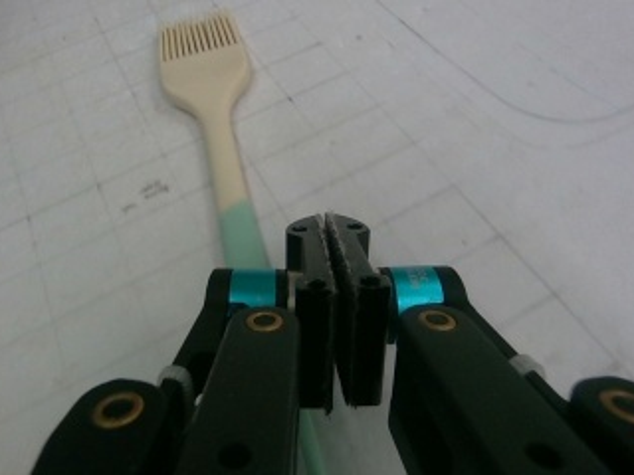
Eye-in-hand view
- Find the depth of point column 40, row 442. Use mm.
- about 96 mm
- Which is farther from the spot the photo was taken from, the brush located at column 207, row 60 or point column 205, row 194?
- the brush located at column 207, row 60
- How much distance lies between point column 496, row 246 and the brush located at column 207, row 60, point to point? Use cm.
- about 11.9 cm
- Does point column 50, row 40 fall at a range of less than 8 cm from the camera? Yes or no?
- no
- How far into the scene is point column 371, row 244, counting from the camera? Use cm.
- about 12.0 cm
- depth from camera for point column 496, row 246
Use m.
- about 0.119 m
